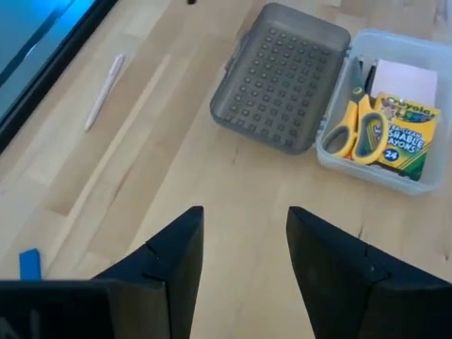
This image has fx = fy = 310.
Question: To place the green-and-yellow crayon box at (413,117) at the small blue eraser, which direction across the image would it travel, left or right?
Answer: left

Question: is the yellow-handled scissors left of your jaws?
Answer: no

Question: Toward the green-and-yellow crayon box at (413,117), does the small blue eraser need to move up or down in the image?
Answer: up

